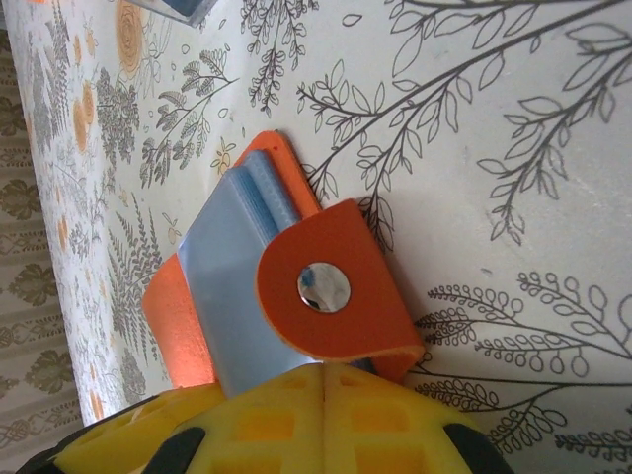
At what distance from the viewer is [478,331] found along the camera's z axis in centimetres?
7.1

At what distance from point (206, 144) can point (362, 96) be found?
0.253 ft

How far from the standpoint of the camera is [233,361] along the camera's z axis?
125 millimetres

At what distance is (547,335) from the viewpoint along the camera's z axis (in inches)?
2.43

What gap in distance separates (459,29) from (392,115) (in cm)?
1.9

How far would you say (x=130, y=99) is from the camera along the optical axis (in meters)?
0.20

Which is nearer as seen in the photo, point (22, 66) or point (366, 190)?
point (366, 190)

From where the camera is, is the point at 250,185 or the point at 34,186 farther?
the point at 34,186

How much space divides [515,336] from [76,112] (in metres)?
0.34

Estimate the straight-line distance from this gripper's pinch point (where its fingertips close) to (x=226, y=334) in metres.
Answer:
0.04

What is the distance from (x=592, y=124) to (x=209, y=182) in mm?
120

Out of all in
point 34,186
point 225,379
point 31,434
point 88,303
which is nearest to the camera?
point 225,379

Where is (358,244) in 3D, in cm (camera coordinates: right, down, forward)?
(0.8, 0.2, 8.1)

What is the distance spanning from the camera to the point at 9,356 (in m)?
0.58

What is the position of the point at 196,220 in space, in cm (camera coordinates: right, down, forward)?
(-4.1, -0.5, 12.9)

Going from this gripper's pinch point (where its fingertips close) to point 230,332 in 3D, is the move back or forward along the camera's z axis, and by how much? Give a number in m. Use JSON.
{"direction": "forward", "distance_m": 0.030}

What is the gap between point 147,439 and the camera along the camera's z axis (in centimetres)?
13.5

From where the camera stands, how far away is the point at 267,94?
0.11 meters

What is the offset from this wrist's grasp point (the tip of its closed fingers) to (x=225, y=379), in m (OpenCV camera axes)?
(-0.033, 0.013, 0.038)

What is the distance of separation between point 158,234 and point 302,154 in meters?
0.12

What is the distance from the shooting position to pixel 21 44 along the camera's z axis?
19.39 inches

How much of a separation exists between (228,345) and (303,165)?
0.07m

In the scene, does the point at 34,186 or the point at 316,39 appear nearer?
the point at 316,39

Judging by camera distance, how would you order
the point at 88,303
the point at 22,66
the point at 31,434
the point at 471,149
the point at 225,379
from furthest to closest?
the point at 31,434 → the point at 22,66 → the point at 88,303 → the point at 225,379 → the point at 471,149

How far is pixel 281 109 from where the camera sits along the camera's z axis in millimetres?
106

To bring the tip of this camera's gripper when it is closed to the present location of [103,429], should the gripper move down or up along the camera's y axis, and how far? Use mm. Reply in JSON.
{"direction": "down", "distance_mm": 36}

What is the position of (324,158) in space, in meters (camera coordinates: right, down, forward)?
(0.001, -0.019, 0.096)
